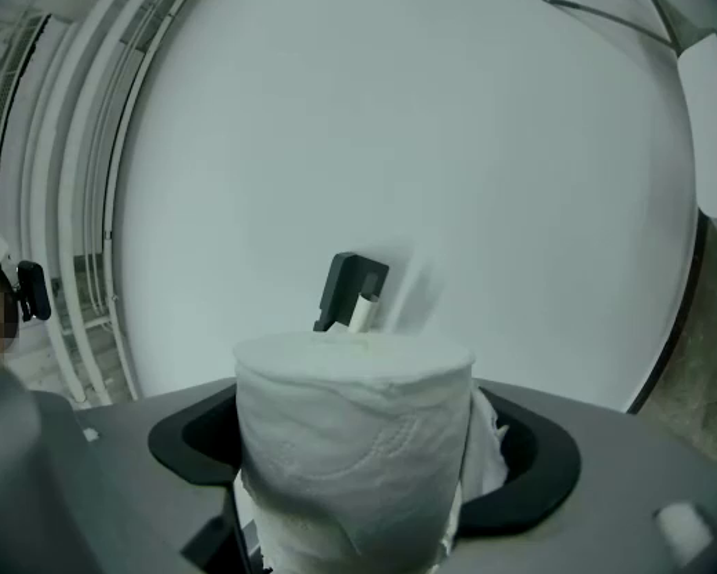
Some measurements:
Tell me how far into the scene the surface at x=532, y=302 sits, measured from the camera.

37.6 centimeters, roughly.

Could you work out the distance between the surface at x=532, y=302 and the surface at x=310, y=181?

My estimate is 54.7 centimeters.

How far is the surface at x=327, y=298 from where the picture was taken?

Roughly 39.3 centimeters from the viewpoint.

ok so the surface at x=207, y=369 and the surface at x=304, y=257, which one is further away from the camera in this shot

That's the surface at x=207, y=369.

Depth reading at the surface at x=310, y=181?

Depth: 40.9 centimeters.

